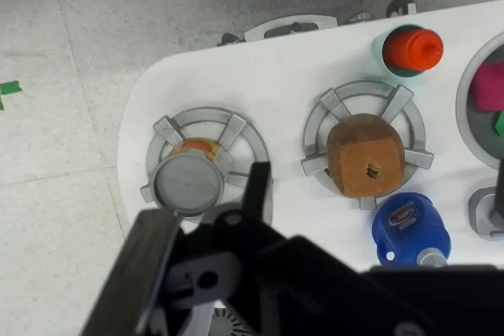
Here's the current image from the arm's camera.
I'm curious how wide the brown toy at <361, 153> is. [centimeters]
Approximately 7.6 centimeters.
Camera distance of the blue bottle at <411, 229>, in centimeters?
It's 39.9 centimeters away.
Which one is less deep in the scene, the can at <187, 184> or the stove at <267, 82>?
the can
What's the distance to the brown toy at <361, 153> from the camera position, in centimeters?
The brown toy at <361, 153> sits about 39.0 centimeters away.
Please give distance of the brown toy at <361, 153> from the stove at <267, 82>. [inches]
They're about 5.2 inches apart.
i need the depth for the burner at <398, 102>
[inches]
Somewhere near 16.8 inches.
